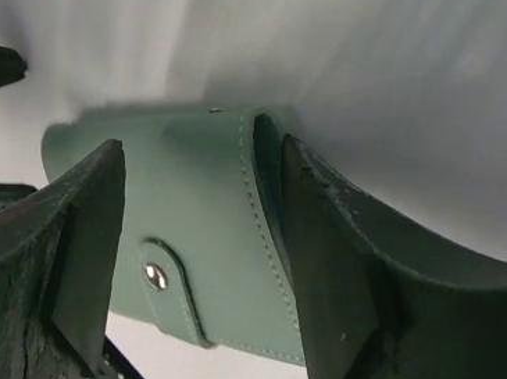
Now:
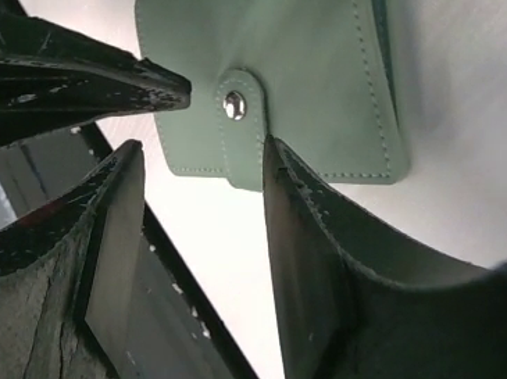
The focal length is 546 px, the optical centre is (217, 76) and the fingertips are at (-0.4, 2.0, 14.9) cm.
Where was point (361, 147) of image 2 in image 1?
[277, 328]
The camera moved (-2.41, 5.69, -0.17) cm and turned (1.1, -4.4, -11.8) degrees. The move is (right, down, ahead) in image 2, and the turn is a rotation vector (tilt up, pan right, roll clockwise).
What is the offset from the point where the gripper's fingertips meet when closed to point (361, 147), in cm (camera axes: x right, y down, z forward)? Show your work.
Match in image 1: (277, 328)
Lens distortion: small
Corrected for the turn = (277, 328) rotated by (-1.1, 4.4, 11.8) degrees = (265, 354)
Shift in y = 354 - 147 = 207 px
Pixels from centre = 354 - 76 = 278 px
Depth = (focal length * move down - pixels from centre * move ahead) / shift = (546 * 5.69 - 278 * (-0.17)) / 207 = (3106.74 - (-47.26)) / 207 = 3154 / 207 = 15.2 cm
Right of the camera = (x - centre x) * depth / focal length = (361 - 217) * 15.2 / 546 = 4.0 cm
Down from the camera = (y - centre y) * depth / focal length = (147 - 76) * 15.2 / 546 = 2.0 cm
From the fingertips = (right, down, depth) - fingertips = (4.0, 2.0, 15.2) - (-0.4, 2.0, 14.9) = (4.4, 0.0, 0.3) cm
Would closing now pinch that exact spot? maybe
